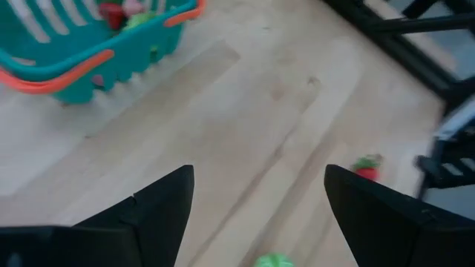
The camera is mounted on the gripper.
From where the fingers are now, what move reaches the teal slotted plastic basket at pixel column 83, row 54? Give all three directions.
[1] 15.2 centimetres left / 5.1 centimetres down / 13.1 centimetres forward
[2] 15.2 centimetres right / 5.1 centimetres down / 13.1 centimetres forward
[3] 15.2 centimetres right / 5.1 centimetres up / 13.1 centimetres forward
[4] 15.2 centimetres left / 5.1 centimetres up / 13.1 centimetres forward
4
Straight-line distance, gripper fingertips to the small red toy strawberry at pixel column 365, row 167?
[1] 3.8 centimetres
[2] 31.2 centimetres
[3] 15.5 centimetres
[4] 7.7 centimetres
2
